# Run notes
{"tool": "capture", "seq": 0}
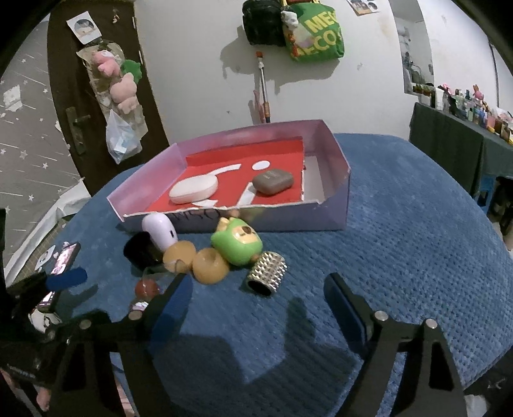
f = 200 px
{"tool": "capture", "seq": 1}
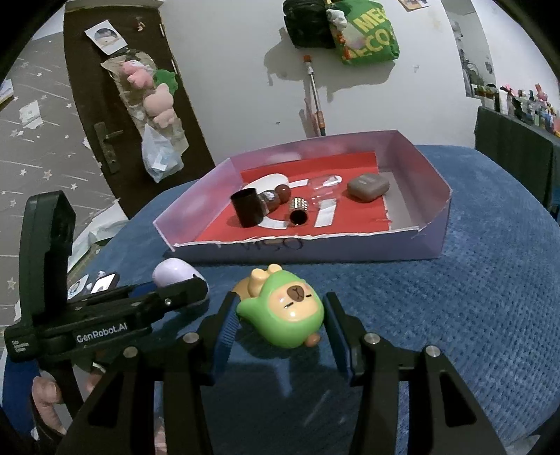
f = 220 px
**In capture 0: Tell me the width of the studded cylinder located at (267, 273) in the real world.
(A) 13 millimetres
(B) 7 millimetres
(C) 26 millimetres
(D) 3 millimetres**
(C) 26 millimetres

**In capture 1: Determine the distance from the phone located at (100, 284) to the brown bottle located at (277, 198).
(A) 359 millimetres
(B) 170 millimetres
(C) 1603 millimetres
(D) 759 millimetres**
(A) 359 millimetres

